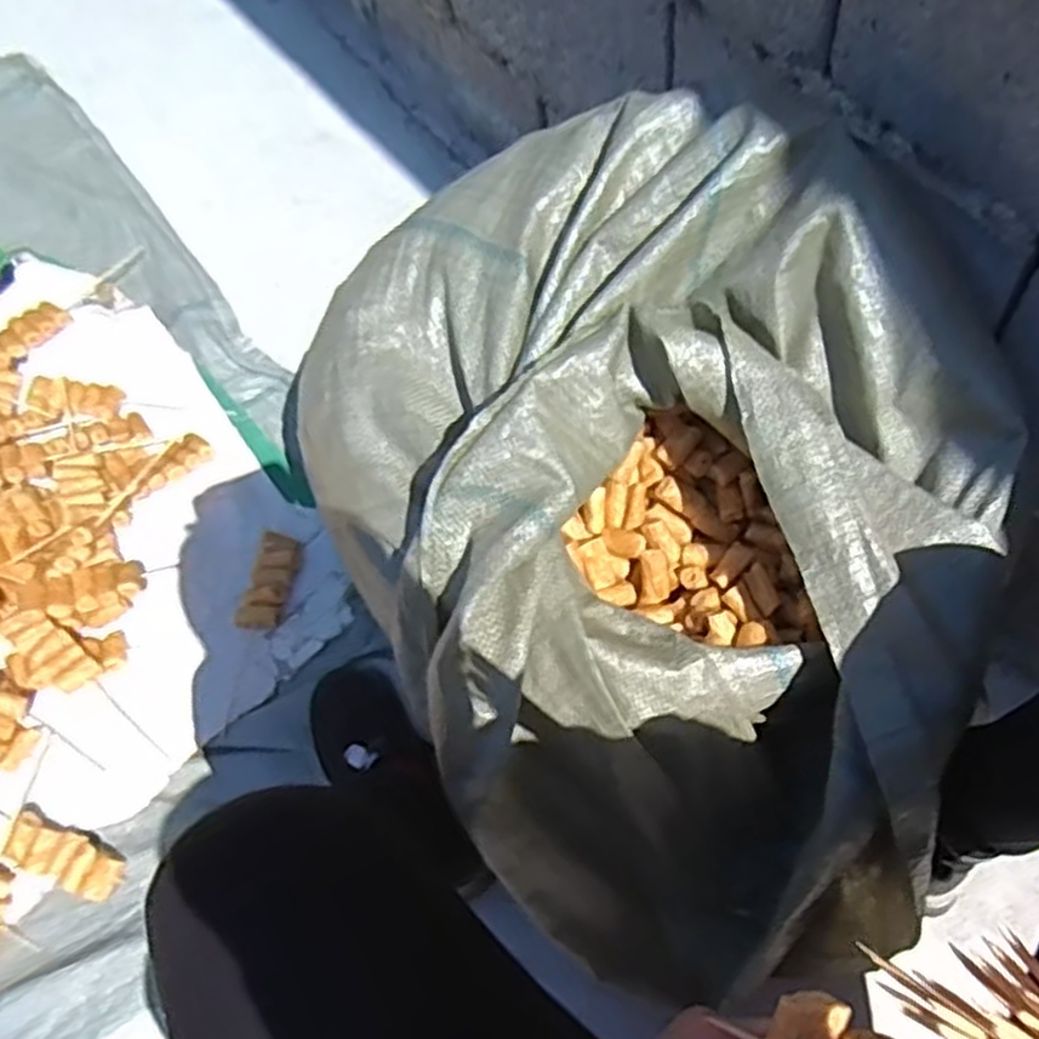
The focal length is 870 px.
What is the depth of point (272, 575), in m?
0.882
